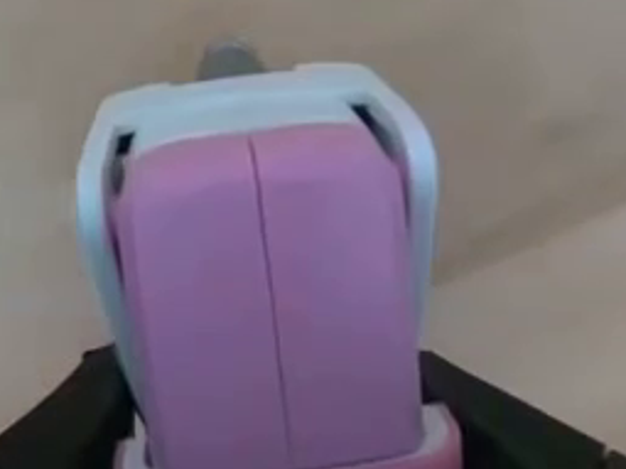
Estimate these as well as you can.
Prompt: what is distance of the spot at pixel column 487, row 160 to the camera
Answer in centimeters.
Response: 12.4

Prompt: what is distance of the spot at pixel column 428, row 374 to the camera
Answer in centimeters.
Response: 9.9

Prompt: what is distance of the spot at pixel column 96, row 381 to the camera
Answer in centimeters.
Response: 9.1

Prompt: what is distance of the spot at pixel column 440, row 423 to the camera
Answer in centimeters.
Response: 8.3

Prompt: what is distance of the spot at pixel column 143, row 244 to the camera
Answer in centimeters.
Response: 6.0

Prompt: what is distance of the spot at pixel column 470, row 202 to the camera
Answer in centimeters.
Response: 12.7

